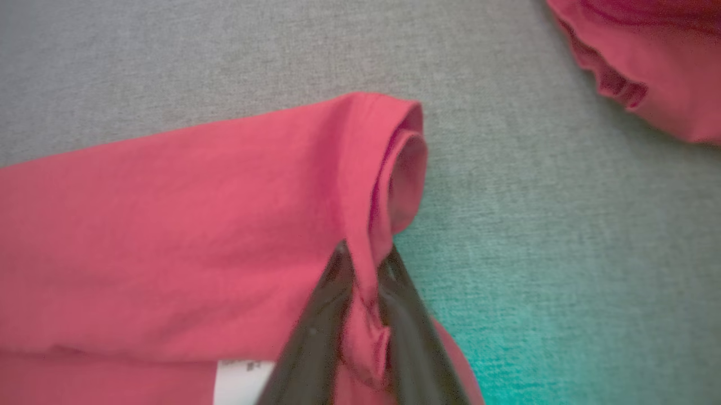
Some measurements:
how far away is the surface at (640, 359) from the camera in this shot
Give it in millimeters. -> 84
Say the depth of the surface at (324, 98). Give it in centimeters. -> 11.6
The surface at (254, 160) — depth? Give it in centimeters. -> 9.8
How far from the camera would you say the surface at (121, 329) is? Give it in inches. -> 3.4
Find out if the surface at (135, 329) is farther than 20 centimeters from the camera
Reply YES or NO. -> NO.
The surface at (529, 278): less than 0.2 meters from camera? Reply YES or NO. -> YES.
